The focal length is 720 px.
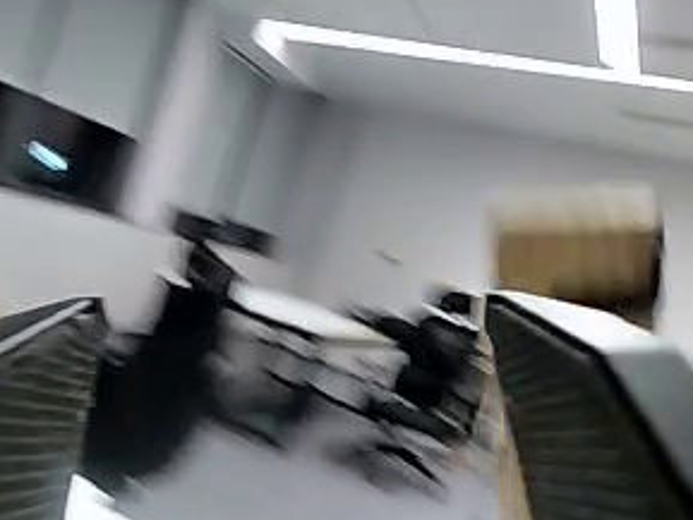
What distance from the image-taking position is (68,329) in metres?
0.083

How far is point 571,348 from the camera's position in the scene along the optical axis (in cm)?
7.8

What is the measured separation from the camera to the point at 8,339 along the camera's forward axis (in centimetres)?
7.2

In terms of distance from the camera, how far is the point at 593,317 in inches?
3.45
